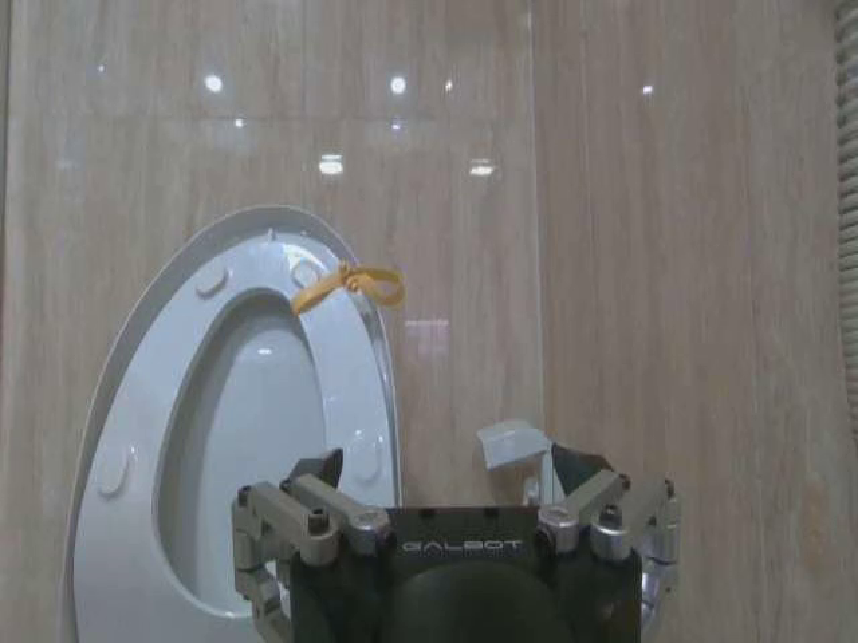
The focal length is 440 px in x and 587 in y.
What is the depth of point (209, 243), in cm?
61.3
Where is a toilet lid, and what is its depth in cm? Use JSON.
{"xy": [224, 387], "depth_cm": 58.8}
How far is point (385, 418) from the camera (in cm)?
53.8
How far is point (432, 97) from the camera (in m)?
0.961
